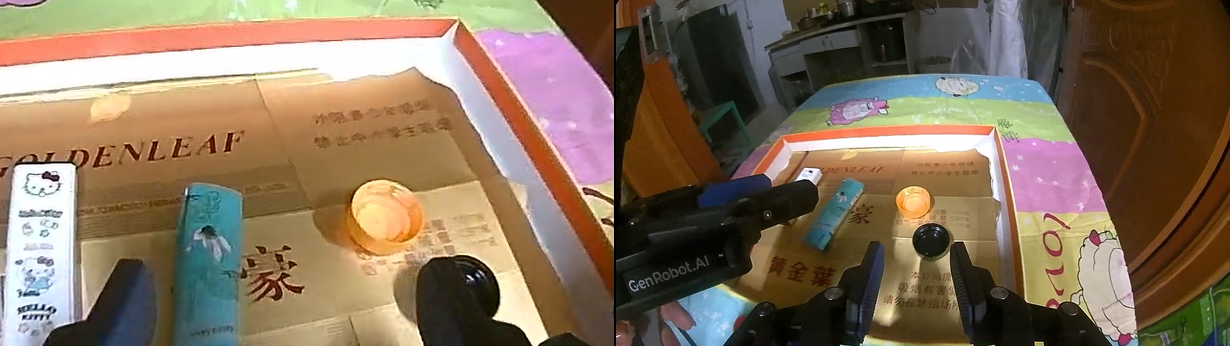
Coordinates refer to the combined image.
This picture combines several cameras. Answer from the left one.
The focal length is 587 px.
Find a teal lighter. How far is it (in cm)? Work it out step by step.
Position in the image: (207, 291)
Endpoints: (174, 292), (240, 293)
Size in pixels = √((240 − 174)² + (293 − 292)²) = 66 px
True size ≈ 2.3 cm
Distance = focal length × true size ÷ size in pixels = 587 × 2.3 ÷ 66 = 20.5 cm
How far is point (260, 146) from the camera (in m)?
0.261
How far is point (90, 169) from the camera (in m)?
0.235
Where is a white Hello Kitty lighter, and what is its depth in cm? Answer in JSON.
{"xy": [42, 258], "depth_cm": 18.6}
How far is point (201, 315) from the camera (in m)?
0.186
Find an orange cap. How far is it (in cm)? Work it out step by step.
Position in the image: (386, 215)
Endpoints: (351, 196), (412, 240)
Size in pixels = √((412 − 351)² + (240 − 196)²) = 75 px
True size ≈ 3.1 cm
Distance = focal length × true size ÷ size in pixels = 587 × 3.1 ÷ 75 = 24.3 cm
